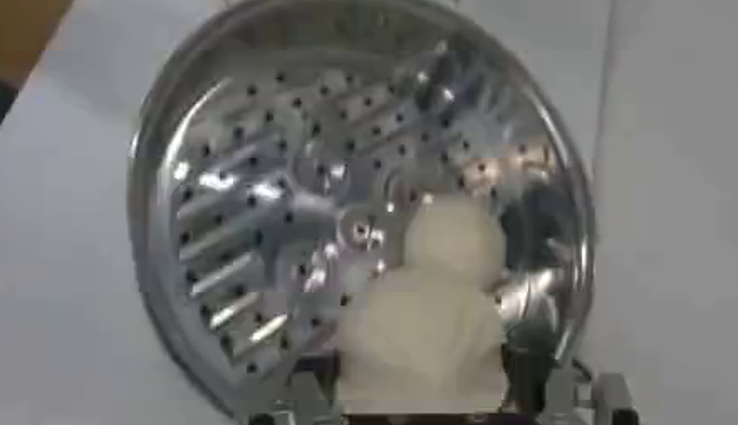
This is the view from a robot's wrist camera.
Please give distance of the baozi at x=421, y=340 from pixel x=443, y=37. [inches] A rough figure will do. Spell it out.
ten inches
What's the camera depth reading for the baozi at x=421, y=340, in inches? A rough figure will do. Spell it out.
eight inches
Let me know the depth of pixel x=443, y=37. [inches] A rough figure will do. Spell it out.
sixteen inches
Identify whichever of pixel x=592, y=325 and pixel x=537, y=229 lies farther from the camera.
pixel x=592, y=325
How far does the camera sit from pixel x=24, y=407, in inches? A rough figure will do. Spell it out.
sixteen inches
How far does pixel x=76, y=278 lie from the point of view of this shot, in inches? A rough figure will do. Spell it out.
eighteen inches
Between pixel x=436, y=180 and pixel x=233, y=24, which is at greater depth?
pixel x=436, y=180
